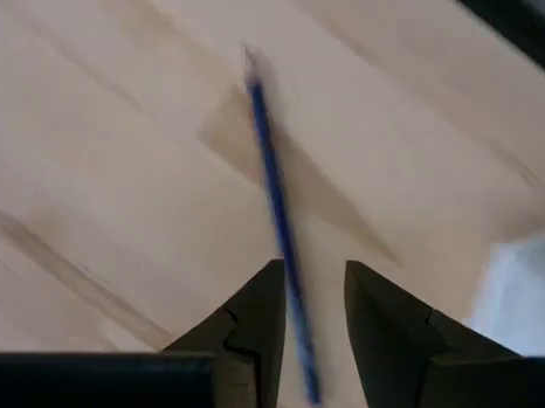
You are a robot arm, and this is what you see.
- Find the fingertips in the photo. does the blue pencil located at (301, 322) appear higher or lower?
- In the photo, the blue pencil located at (301, 322) appears lower than the fingertips.
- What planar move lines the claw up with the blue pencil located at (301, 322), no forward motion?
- Translate 0.3 cm left and 5.5 cm down.
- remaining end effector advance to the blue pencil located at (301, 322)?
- About 5.6 cm, forward only.
